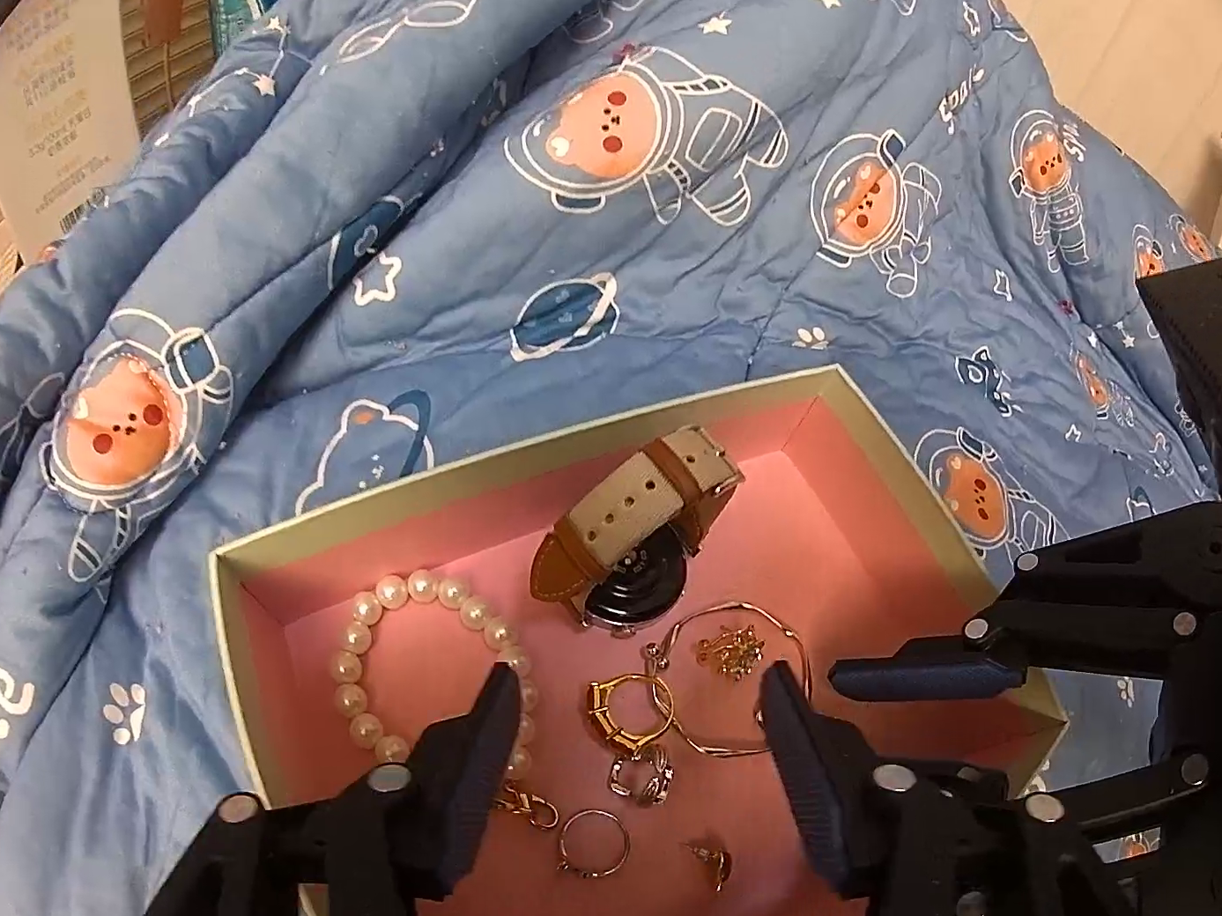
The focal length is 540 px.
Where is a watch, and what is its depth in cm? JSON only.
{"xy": [639, 527], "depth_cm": 12.0}
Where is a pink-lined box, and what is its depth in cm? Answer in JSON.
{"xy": [946, 510], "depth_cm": 15.1}
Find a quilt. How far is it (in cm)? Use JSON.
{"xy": [550, 226], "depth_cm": 17.6}
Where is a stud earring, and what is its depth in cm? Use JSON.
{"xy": [714, 860], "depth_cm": 13.3}
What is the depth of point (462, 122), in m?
0.151
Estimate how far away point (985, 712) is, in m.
0.153
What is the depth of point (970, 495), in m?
0.225
